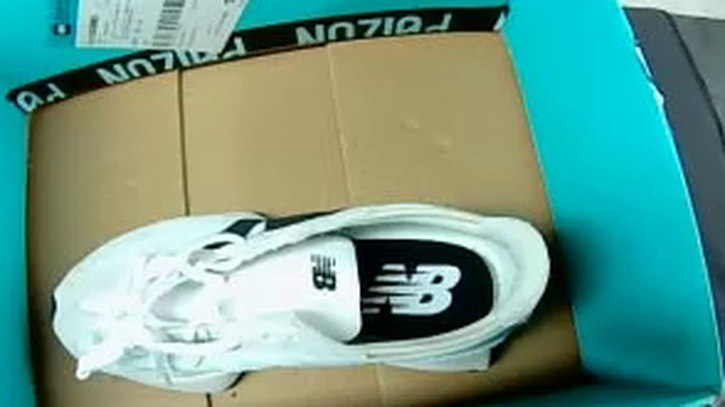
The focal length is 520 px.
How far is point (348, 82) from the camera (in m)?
0.362
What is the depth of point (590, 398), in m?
0.260
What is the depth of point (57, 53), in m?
0.294
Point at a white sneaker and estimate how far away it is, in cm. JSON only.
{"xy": [186, 302], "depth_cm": 25.7}
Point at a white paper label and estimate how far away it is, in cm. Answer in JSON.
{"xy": [126, 8], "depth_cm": 27.2}
